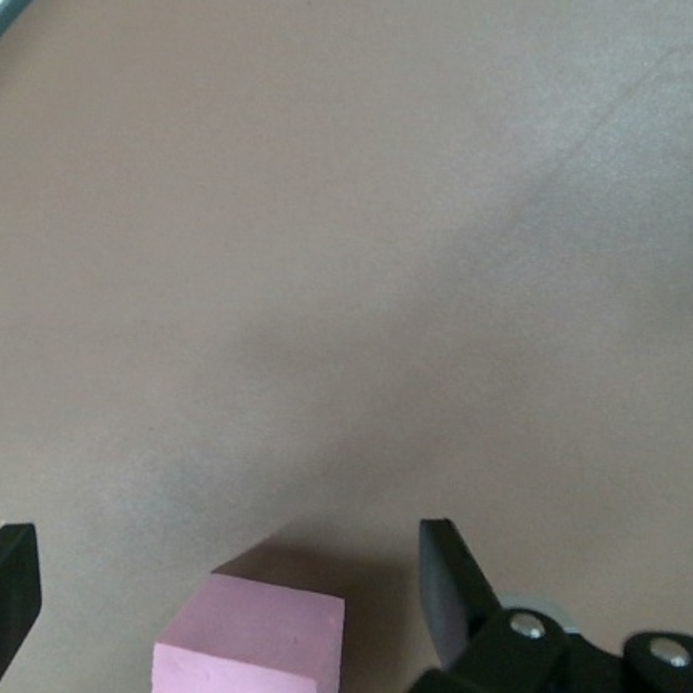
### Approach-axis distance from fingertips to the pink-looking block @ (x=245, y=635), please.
Approx. 0.077 m.

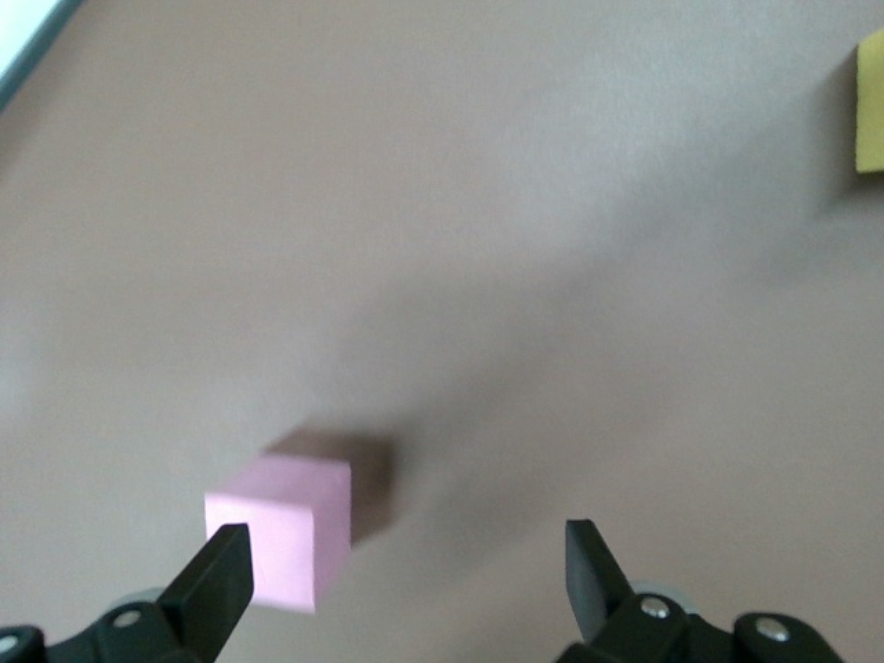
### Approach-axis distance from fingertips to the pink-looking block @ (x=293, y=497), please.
Approx. 0.121 m.

